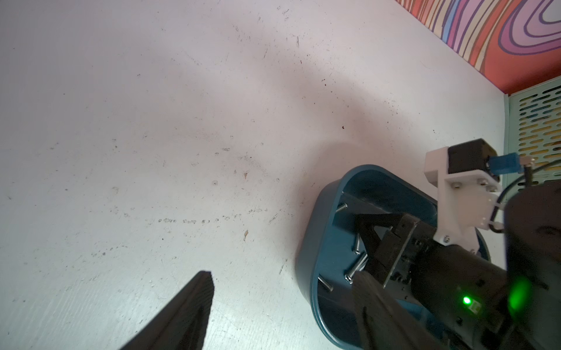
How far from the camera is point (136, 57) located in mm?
210

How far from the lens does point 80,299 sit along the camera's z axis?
0.17 metres

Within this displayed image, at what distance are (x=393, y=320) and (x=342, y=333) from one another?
156 mm

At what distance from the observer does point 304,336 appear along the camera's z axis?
0.22 meters

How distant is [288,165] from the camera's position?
0.25m

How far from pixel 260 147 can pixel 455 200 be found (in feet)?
0.67

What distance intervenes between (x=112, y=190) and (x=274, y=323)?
20.9cm

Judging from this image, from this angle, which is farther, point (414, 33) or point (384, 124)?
point (414, 33)

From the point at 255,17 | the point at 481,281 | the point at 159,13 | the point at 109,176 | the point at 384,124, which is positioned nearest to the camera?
the point at 481,281

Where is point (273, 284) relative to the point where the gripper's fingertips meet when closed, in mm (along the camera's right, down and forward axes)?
(-9, 68, 125)

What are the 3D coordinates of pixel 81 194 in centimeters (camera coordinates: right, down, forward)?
(-18.1, 1.9, 17.7)

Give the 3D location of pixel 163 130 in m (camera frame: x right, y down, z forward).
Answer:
(-0.125, -0.042, 0.208)

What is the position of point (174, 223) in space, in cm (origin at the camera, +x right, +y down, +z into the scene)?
(-10.7, 4.9, 19.8)

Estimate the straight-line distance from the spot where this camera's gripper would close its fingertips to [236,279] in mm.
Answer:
136

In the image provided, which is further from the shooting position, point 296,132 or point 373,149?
point 373,149

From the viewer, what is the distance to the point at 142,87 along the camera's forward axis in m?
0.21

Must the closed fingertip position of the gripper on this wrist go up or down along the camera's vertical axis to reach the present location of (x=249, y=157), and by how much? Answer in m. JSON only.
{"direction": "up", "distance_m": 0.067}

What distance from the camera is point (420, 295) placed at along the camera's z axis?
6.74 inches

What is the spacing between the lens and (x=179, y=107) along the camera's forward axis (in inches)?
8.53

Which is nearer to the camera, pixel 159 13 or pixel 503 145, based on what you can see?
pixel 159 13

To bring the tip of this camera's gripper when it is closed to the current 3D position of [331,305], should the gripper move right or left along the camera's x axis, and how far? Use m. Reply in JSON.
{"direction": "right", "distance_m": 0.061}

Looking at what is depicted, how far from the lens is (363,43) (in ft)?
1.09

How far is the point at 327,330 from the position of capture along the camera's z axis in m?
0.17

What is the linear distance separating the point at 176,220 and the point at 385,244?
204mm

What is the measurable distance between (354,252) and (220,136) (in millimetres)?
219

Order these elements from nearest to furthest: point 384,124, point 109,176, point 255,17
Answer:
point 109,176, point 255,17, point 384,124

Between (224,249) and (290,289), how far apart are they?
0.291 feet
